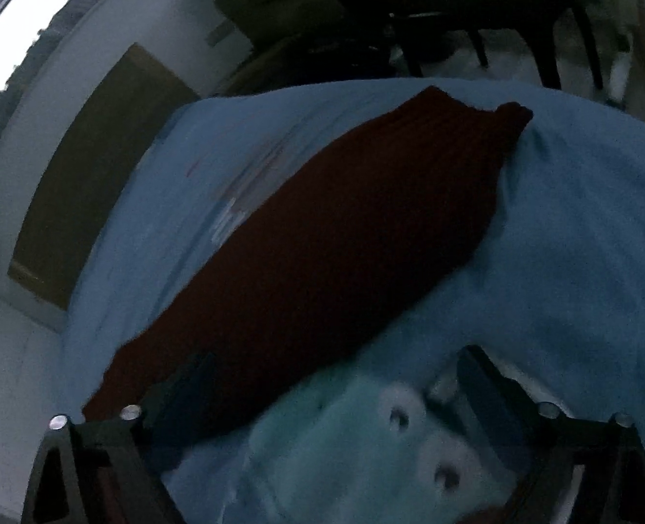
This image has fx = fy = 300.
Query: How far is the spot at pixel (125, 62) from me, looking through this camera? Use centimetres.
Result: 114.5 cm
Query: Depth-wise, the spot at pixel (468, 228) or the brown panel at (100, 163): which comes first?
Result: The spot at pixel (468, 228)
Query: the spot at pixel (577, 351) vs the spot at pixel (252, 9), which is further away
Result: The spot at pixel (252, 9)
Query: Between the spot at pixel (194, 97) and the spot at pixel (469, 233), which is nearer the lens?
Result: The spot at pixel (469, 233)
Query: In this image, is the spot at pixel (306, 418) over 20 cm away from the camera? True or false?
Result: False
